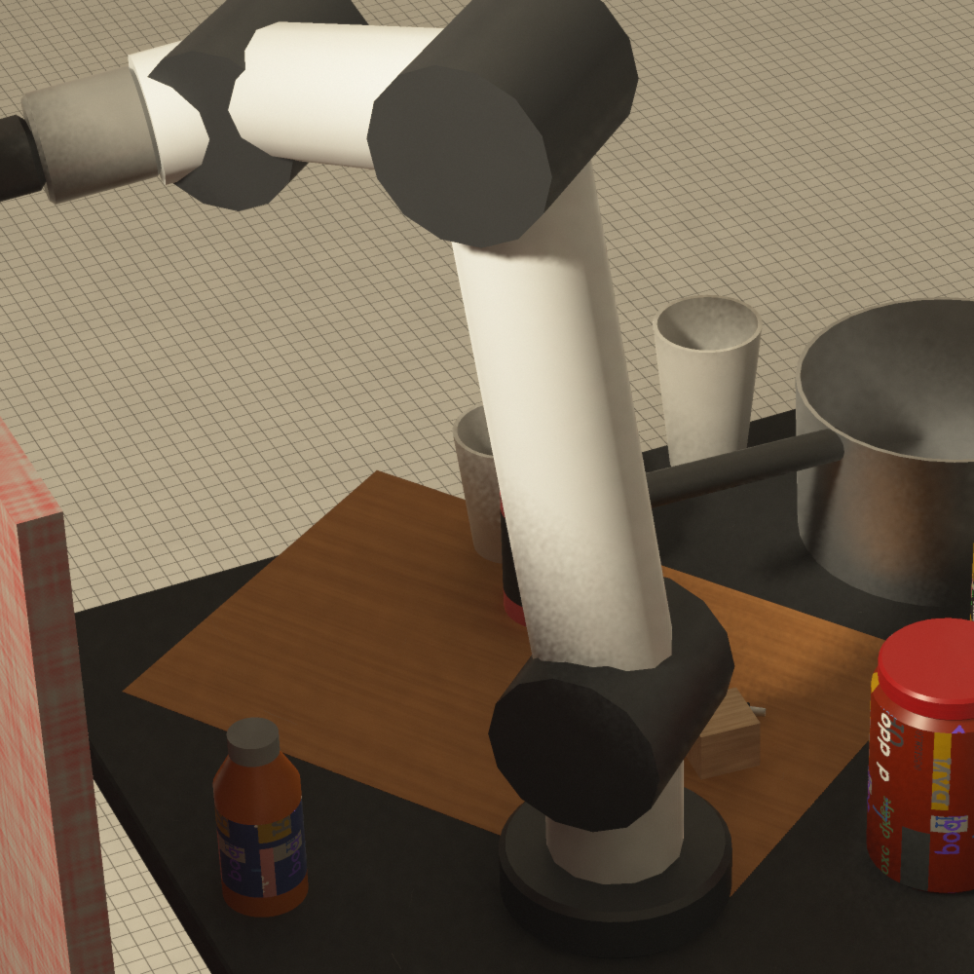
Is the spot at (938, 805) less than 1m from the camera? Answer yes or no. no
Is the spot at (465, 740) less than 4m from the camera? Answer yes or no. yes
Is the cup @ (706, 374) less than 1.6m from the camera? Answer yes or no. no
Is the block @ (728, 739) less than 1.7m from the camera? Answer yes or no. no
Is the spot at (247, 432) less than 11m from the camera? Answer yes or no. yes
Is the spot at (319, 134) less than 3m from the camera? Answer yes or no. yes
